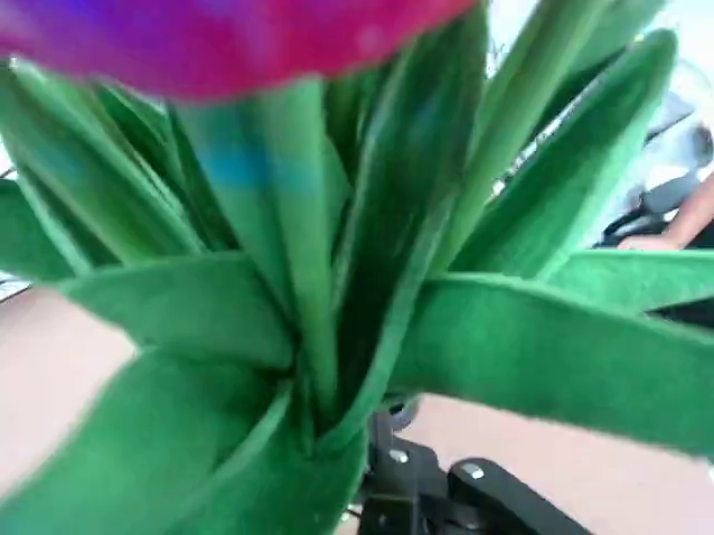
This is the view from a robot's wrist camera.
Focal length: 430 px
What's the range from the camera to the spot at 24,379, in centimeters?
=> Roughly 61.3 centimeters.
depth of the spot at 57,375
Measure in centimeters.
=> Estimated at 62.2 centimeters.
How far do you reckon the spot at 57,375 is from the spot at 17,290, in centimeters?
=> I'd say 14.6 centimeters.
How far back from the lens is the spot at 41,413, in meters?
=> Roughly 0.604 meters.
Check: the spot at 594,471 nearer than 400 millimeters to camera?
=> nope
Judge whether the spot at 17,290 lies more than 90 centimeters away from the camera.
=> nope
